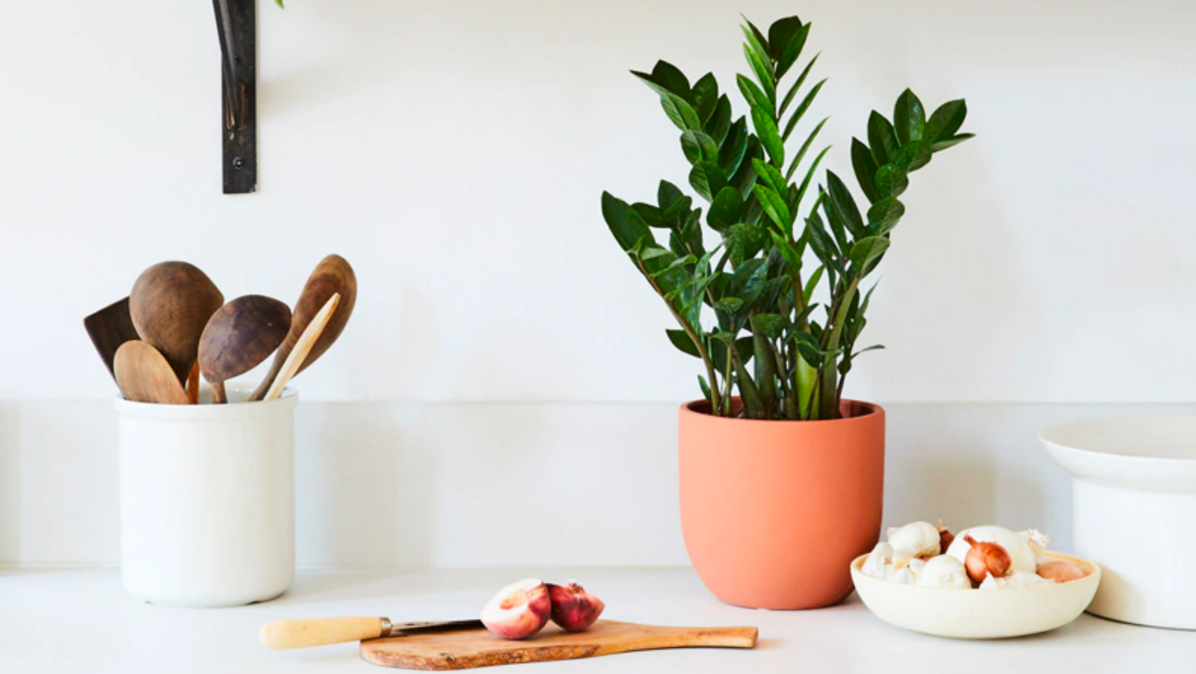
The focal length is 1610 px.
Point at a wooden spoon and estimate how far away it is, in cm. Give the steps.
Pixel: (308, 309)
Opposite edges: (260, 399), (348, 263)
Size in pixels = √((348 − 260)² + (399 − 263)²) = 162 px
Actual size ≈ 12.5 cm
Depth = focal length × actual size / size in pixels = 1610 × 12.5 / 162 = 124.2 cm
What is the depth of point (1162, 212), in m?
1.359
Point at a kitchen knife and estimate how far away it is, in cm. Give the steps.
Pixel: (345, 630)
Opposite edges: (258, 635), (480, 621)
Size in pixels = √((480 − 258)² + (635 − 621)²) = 222 px
Actual size ≈ 15.2 cm
Depth = focal length × actual size / size in pixels = 1610 × 15.2 / 222 = 110.2 cm
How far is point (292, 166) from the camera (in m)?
1.361
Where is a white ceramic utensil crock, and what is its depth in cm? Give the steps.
Pixel: (207, 500)
Opposite edges: (198, 605), (227, 386)
Size in pixels = √((227 − 198)² + (605 − 386)²) = 221 px
Actual size ≈ 16.6 cm
Depth = focal length × actual size / size in pixels = 1610 × 16.6 / 221 = 120.9 cm
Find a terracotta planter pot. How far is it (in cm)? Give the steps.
Pixel: (781, 503)
Opposite edges: (686, 540), (884, 464)
Size in pixels = √((884 − 686)² + (540 − 464)²) = 212 px
Actual size ≈ 15.7 cm
Depth = focal length × actual size / size in pixels = 1610 × 15.7 / 212 = 119.2 cm
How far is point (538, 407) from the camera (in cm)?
136.5
